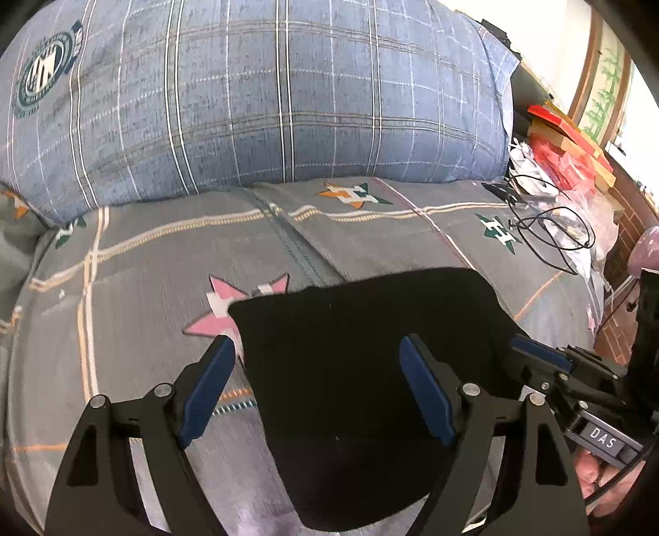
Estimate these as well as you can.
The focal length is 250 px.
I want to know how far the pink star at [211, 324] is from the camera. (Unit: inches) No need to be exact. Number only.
7

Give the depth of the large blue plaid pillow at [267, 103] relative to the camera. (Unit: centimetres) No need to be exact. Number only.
28

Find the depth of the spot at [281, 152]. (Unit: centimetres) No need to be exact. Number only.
34

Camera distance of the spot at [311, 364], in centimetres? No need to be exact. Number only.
13

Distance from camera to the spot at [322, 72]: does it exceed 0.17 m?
yes

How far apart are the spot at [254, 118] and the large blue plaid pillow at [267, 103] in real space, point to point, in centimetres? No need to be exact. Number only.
3

